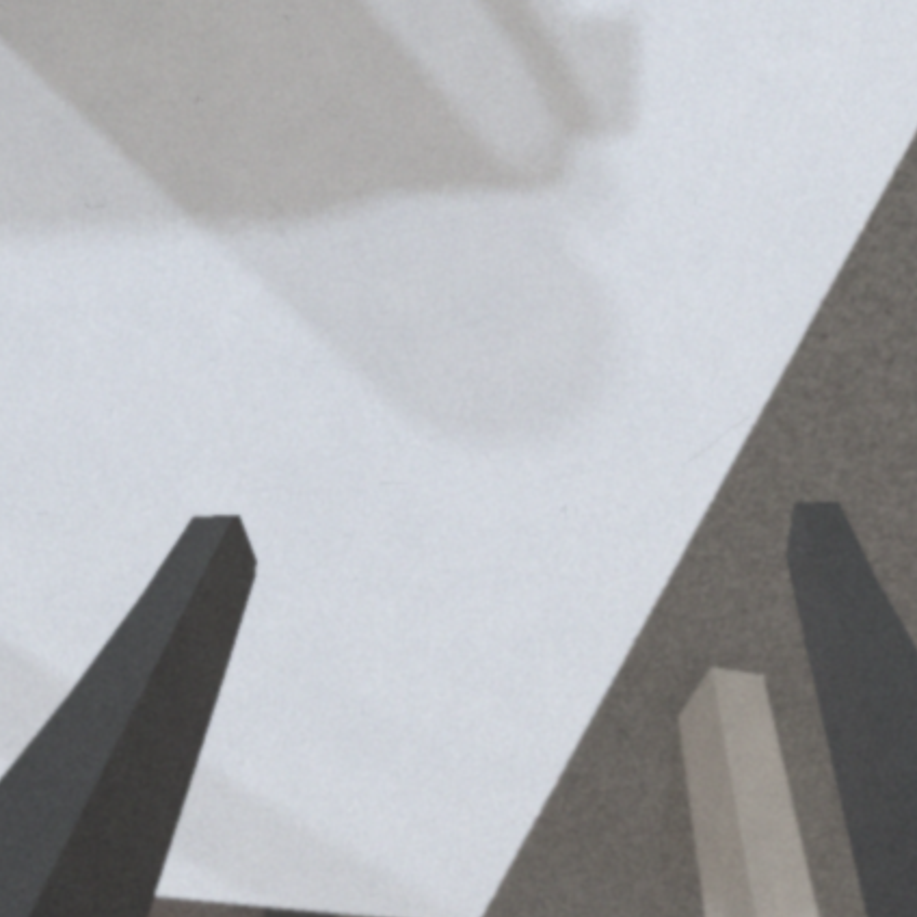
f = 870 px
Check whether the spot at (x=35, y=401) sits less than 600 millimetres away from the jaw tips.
Yes

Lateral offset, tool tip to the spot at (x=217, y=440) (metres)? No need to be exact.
0.13 metres to the left

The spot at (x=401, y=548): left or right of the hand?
Left

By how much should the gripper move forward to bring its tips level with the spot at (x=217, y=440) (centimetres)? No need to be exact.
17 centimetres

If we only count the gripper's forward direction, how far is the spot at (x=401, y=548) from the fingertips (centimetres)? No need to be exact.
18 centimetres

